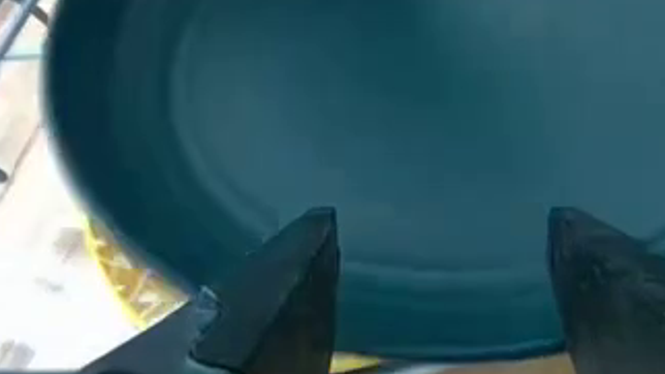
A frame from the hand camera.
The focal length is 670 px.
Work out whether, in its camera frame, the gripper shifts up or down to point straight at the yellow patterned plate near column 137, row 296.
down
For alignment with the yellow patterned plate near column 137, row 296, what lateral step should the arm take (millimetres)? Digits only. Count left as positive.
89
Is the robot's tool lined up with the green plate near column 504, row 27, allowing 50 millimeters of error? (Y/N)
Y
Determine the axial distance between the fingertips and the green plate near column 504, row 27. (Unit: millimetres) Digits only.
102
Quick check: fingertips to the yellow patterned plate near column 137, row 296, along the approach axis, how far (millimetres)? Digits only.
83
